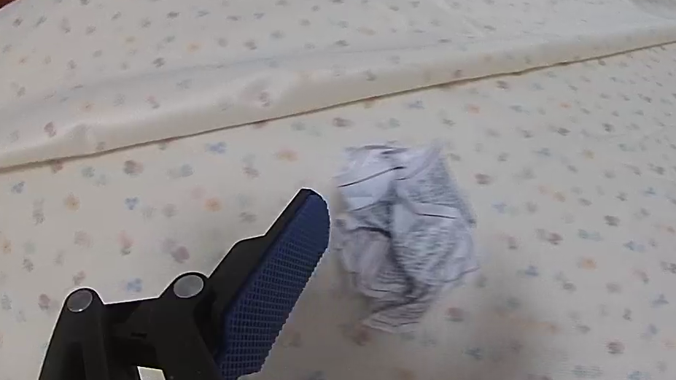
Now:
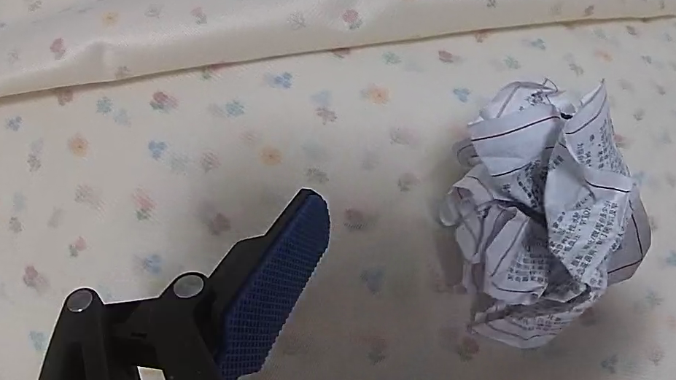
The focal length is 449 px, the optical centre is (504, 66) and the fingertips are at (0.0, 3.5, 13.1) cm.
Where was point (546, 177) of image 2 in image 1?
[392, 210]
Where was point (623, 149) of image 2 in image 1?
[484, 185]
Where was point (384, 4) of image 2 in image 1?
[287, 86]
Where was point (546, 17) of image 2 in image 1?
[421, 83]
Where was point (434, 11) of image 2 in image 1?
[327, 88]
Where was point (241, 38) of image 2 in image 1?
[185, 118]
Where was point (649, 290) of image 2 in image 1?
[509, 296]
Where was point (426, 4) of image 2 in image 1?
[319, 83]
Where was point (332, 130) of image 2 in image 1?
[256, 183]
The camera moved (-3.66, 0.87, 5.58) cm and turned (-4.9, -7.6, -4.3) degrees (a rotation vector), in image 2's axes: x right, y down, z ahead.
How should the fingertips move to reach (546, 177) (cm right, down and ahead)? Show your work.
Match in image 1: (392, 210)
Lens distortion: too large to triangulate
Depth ≈ 11.7 cm
Right of the camera = (x - centre x) × depth / focal length = (546 - 504) × 11.7 / 449 = 1.1 cm
Down from the camera = (y - centre y) × depth / focal length = (177 - 66) × 11.7 / 449 = 2.9 cm
From the fingertips = (right, down, depth) - fingertips = (1.1, 2.9, 11.7) - (0.0, 3.5, 13.1) = (1.1, -0.6, -1.4) cm
Between the fingers? yes
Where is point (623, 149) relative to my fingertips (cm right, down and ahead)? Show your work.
Match in image 1: (484, 185)
Lens distortion: small
With the camera's turn undone = (484, 185) rotated by (4.9, 7.6, 4.3) degrees = (536, 145)
Disparity in x = 536 - 623 = -87 px
Pixels from centre = 536 - 504 = 32 px
Depth = (focal length × move right - pixels from centre × move ahead) / disparity = (449 × (-3.66) - 32 × 5.58) / (-87) = (-1643.34 - 178.56) / (-87) = -1821.9 / (-87) = 20.9 cm
Right of the camera ≈ 5.7 cm
Down from the camera ≈ 4.0 cm
From the fingertips = (right, down, depth) - fingertips = (5.7, 4.0, 20.9) - (0.0, 3.5, 13.1) = (5.7, 0.5, 7.8) cm
Between the fingers? no
